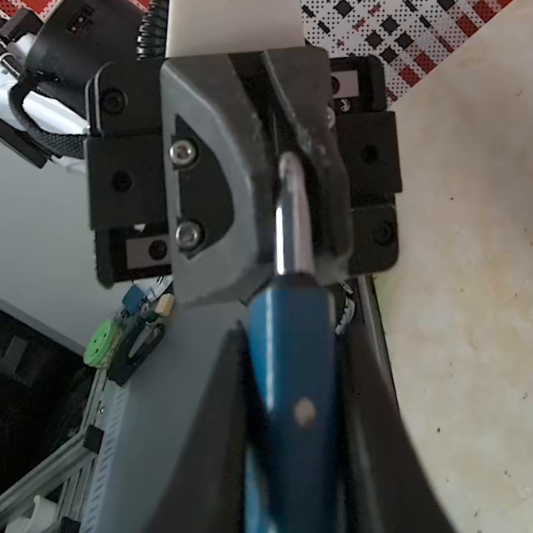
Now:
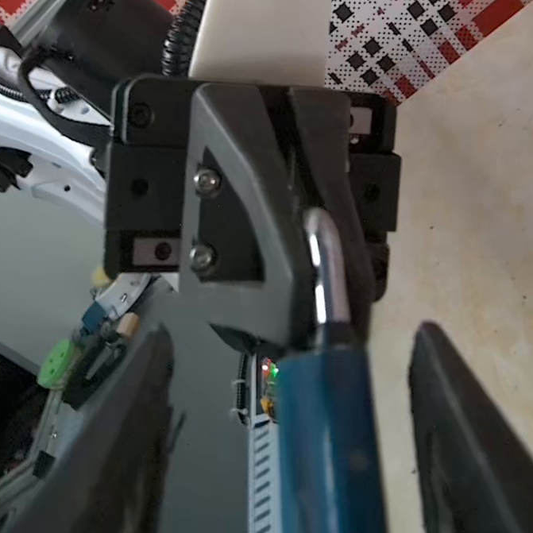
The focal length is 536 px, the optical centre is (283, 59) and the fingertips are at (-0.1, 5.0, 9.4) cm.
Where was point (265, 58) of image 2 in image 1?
[238, 27]
